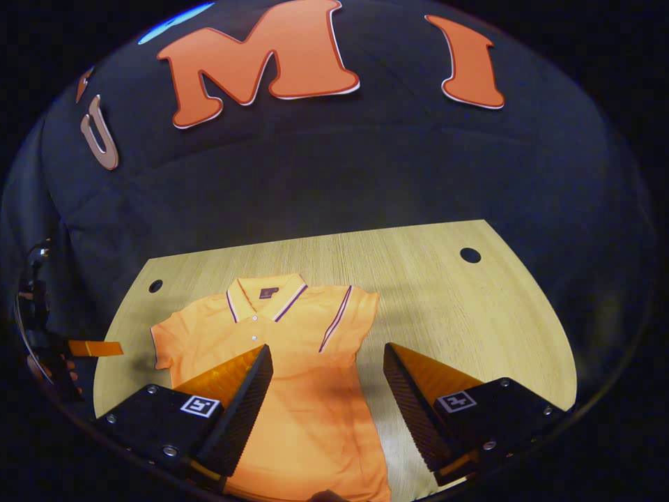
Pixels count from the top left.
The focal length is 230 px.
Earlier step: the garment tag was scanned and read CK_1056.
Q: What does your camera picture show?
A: An orange polo shirt lies spread out on a light wooden table between two black and orange gripper fingers, with a dark cloth and large orange letters behind it.
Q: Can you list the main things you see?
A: Polo shirt, table, gripper fingers, dark cloth, letters
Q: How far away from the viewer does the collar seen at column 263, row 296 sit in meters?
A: 0.422 metres
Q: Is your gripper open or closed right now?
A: Open
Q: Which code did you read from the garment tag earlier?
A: CK_1056
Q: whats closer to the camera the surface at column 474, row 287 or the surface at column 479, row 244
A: The surface at column 474, row 287
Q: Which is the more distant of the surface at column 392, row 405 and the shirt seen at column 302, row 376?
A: The shirt seen at column 302, row 376
